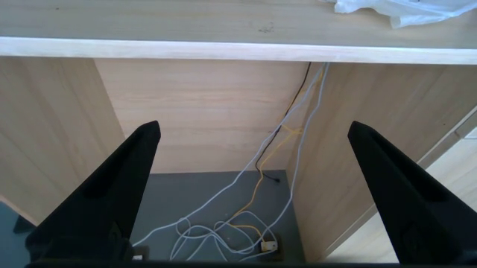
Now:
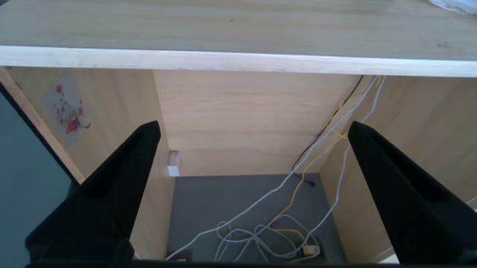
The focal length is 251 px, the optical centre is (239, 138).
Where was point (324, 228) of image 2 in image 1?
[284, 225]
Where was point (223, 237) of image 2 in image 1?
[181, 234]
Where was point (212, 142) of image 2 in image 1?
[169, 139]
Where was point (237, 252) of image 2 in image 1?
[194, 248]
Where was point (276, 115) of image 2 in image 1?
[228, 111]
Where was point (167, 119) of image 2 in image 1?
[120, 116]
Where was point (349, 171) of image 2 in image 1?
[305, 168]
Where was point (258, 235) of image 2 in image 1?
[216, 231]
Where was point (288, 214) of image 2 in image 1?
[249, 210]
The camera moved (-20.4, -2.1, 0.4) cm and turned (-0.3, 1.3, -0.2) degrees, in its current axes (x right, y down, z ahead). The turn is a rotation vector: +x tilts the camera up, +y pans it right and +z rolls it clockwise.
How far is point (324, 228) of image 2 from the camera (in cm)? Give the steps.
In image 1: (284, 225)
Lens distortion: small
Without the rotation = (284, 225) rotated by (0.3, -1.3, 0.2) degrees = (278, 223)
Parallax in x = 278 - 324 = -46 px
Pixels from centre = 278 - 239 = 39 px
Depth = (focal length * move right - pixels from centre * move ahead) / parallax = (251 * (-20.4) - 39 * 0.4) / (-46) = (-5120.4 - 15.6) / (-46) = -5136 / (-46) = 111.7 cm
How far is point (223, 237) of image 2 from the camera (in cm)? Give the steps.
In image 1: (181, 234)
Lens distortion: small
Without the rotation = (181, 234) rotated by (0.3, -1.3, 0.2) degrees = (175, 233)
Parallax in x = 175 - 223 = -48 px
Pixels from centre = 175 - 239 = -64 px
Depth = (focal length * move right - pixels from centre * move ahead) / parallax = (251 * (-20.4) - (-64) * 0.4) / (-48) = (-5120.4 - (-25.6)) / (-48) = -5094.8 / (-48) = 106.1 cm
